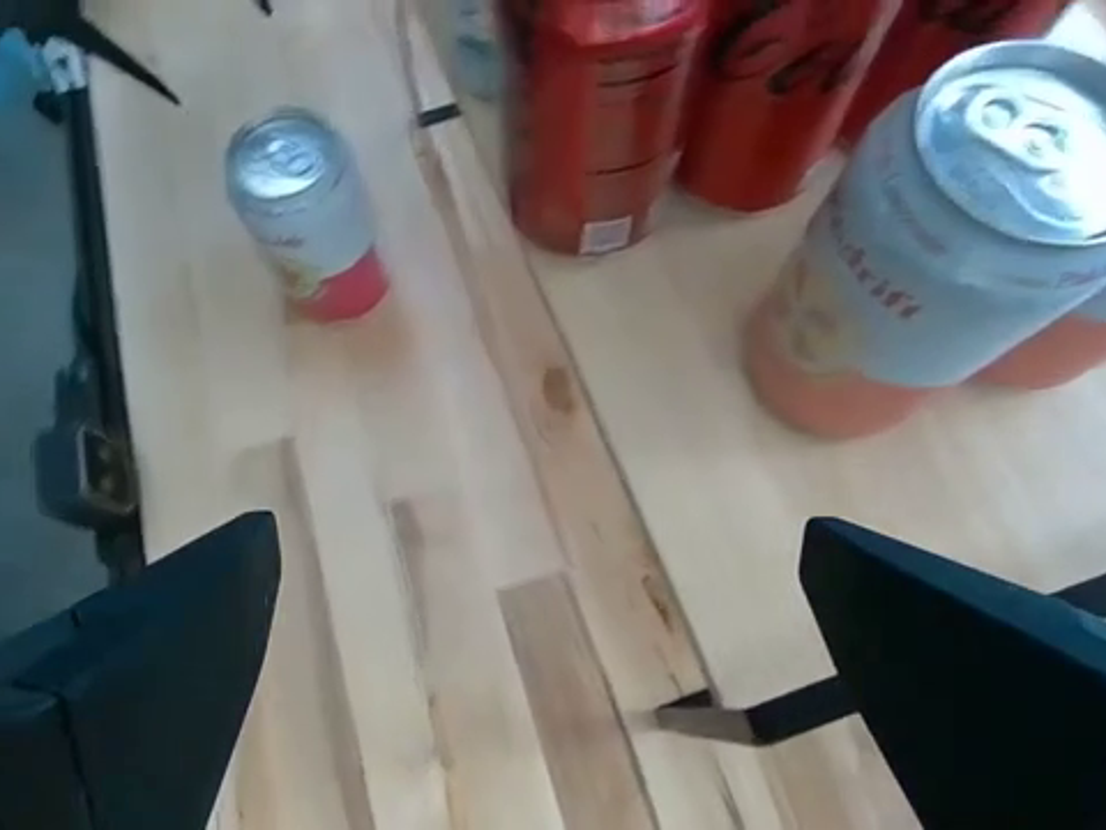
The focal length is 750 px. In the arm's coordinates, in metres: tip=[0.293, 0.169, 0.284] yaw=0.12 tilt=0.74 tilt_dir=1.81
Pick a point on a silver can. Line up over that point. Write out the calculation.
Silver can: pixel (1010, 180)
Where the gripper would land: (572, 662)
Error right in the picture ~ 0.100 m
Error up in the picture ~ 0.085 m
Picture right, in the arm's axes = (cos(yaw), sin(yaw)) = (cos(0.12), sin(0.12)) = (0.993, 0.120)
Picture up, in the arm's axes = (-sin(yaw), cos(yaw)) = (-0.120, 0.993)
Move = error right * picture right + error up * picture up = 0.100 * (0.993, 0.120) + 0.085 * (-0.120, 0.993) = (0.089, 0.096) m
New position = tip + move = (0.293, 0.169) + (0.089, 0.096) = (0.382, 0.265) m
Distance to move = sqrt(0.089**2 + 0.096**2) = 0.131 m
Lined up before the move (within 0.02 m)? 0.131 >= 0.02, so no
